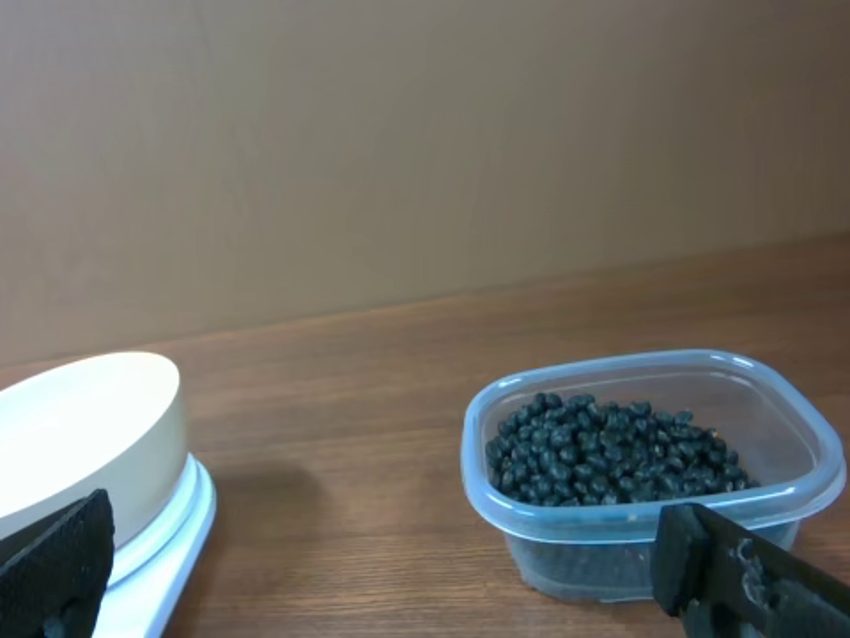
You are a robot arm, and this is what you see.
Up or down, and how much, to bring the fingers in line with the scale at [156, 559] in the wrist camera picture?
Down by 7.4 inches.
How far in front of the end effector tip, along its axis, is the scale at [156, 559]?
Around 6.5 inches.
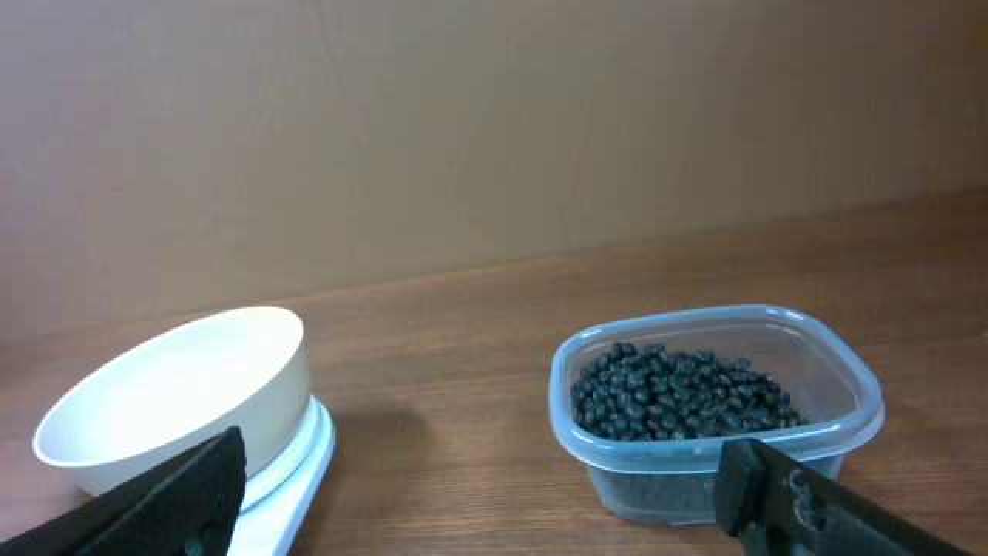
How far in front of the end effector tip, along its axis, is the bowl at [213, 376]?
Around 10.3 inches.
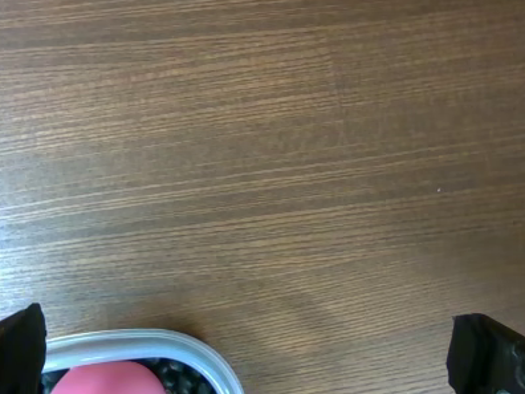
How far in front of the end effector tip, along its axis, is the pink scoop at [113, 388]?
Around 2.7 inches.
